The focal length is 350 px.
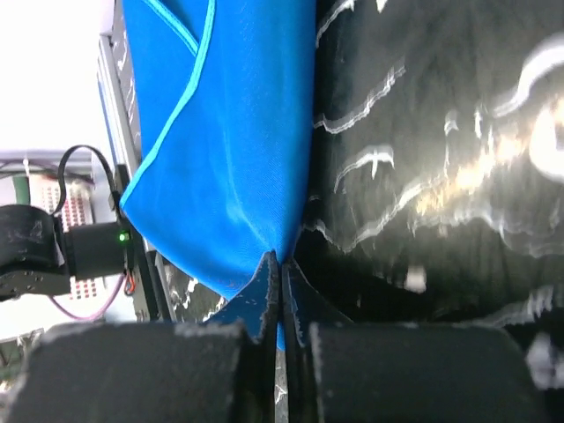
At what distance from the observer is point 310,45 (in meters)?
0.123

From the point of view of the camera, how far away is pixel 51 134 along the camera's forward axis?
2.030 ft

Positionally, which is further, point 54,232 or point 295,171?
point 54,232

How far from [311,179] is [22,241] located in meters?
0.317

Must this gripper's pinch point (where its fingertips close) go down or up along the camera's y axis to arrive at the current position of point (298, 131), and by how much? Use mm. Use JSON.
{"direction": "up", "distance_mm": 50}

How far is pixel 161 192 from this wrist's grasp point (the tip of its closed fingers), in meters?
0.136

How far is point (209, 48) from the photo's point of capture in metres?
0.188

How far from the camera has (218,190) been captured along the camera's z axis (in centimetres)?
19.4

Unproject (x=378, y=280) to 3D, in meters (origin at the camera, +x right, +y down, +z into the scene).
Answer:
(0.030, 0.021, 0.112)

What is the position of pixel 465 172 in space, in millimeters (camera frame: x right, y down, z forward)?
(45, -11, 86)

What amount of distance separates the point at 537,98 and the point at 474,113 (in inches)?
0.51

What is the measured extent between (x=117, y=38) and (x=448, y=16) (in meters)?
0.415

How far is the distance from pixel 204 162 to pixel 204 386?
0.187m

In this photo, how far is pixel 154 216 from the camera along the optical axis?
25.1cm

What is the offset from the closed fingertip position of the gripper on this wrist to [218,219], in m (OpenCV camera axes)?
(-0.035, -0.017, 0.042)

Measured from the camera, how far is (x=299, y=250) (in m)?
0.147

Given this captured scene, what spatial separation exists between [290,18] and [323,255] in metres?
0.087

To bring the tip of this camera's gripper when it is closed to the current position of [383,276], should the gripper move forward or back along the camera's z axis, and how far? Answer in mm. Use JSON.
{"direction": "back", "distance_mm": 39}

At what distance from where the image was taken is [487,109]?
0.262ft

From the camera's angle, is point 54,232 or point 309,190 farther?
point 54,232

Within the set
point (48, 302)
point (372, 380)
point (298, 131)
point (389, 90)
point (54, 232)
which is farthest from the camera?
point (48, 302)

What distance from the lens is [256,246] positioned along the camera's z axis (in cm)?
16.0

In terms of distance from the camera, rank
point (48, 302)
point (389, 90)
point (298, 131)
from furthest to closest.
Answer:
point (48, 302)
point (298, 131)
point (389, 90)

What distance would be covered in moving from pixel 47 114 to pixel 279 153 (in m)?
0.616

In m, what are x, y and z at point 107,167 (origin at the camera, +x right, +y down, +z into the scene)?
(-0.221, -0.059, 0.426)

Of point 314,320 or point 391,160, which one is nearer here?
point 314,320

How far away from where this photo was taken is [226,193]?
184mm
